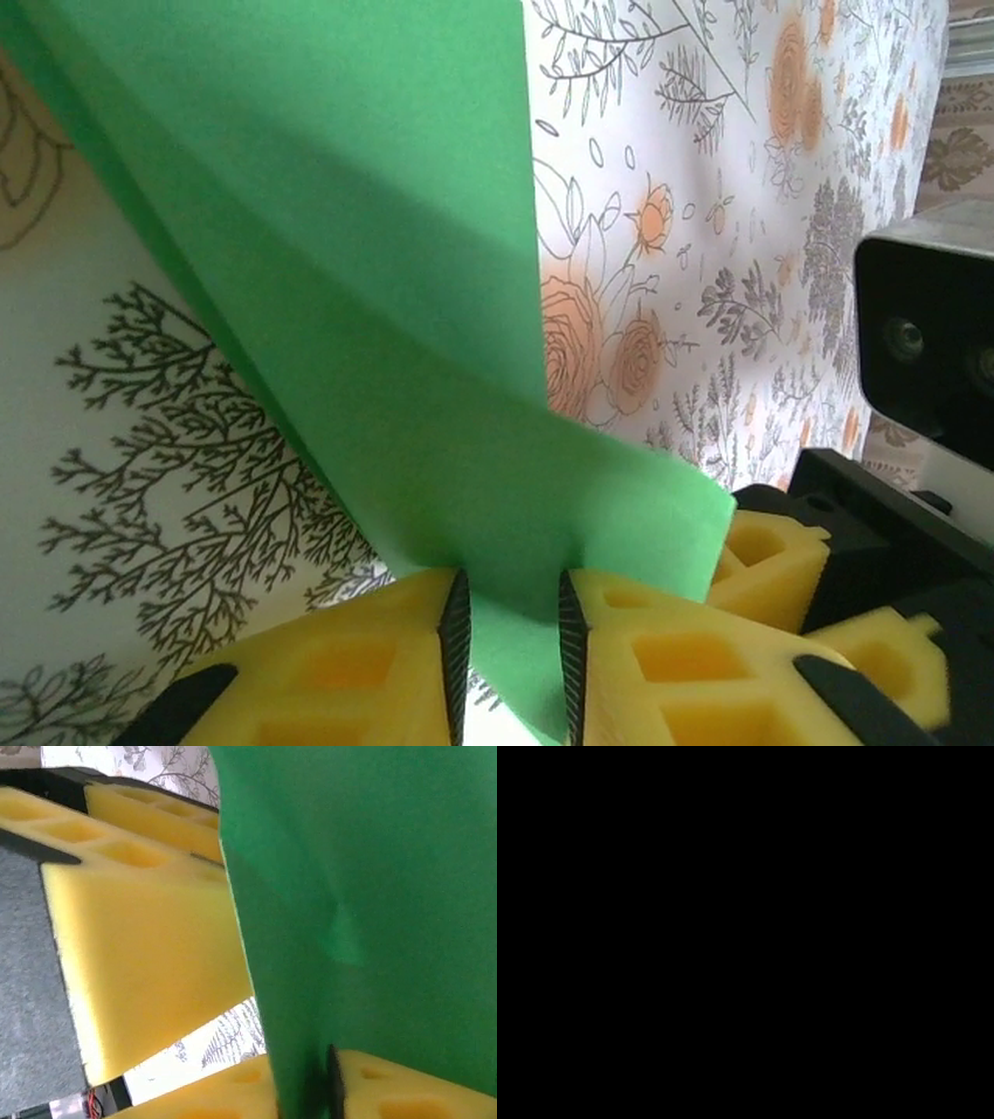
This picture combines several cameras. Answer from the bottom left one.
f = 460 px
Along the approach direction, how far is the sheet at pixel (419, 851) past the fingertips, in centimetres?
1.2 centimetres
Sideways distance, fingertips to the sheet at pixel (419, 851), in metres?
0.020 metres right
